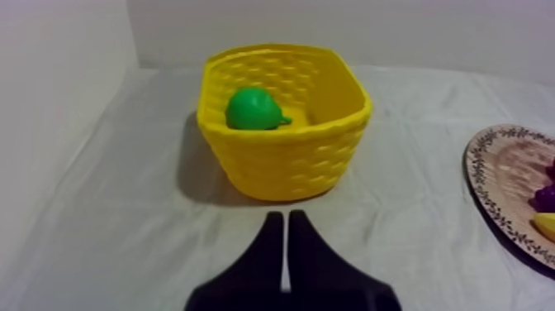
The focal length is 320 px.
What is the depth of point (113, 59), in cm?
57.2
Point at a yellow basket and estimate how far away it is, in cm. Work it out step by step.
Position in the image: (281, 165)
Endpoints: (197, 122), (367, 122)
Apparent size = 367 − 197 = 170 px
True size ≈ 17.6 cm
Distance from the camera = focal length × true size / apparent size = 320 × 17.6 / 170 = 33.1 cm
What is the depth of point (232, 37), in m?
0.65
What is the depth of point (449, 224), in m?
0.34
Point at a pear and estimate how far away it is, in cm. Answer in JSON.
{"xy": [254, 109], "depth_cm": 41.4}
